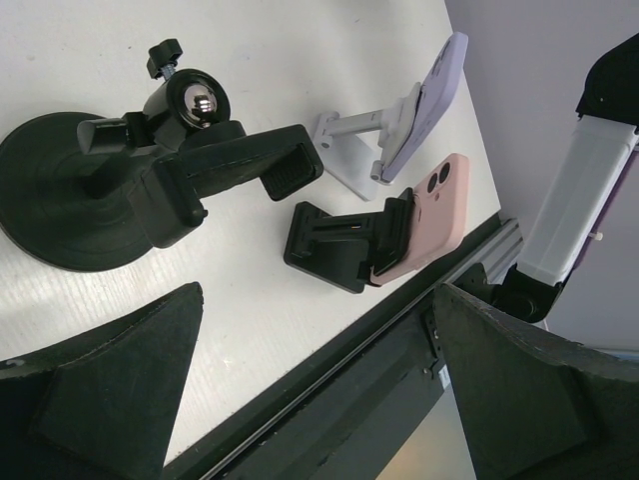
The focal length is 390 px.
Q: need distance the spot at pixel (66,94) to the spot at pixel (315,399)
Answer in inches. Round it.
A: Around 13 in.
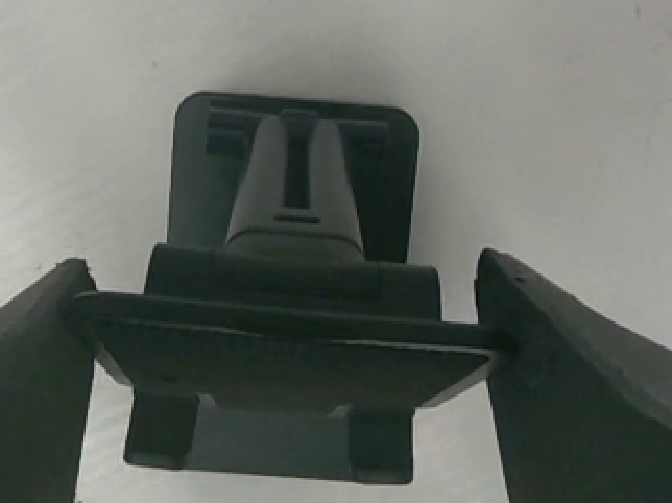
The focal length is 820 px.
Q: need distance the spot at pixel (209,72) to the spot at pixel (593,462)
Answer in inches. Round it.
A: Around 7 in.
